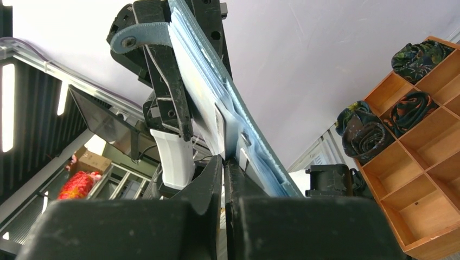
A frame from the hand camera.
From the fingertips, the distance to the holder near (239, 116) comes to 4.1 cm.
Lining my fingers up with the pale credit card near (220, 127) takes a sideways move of 0.1 cm to the left.
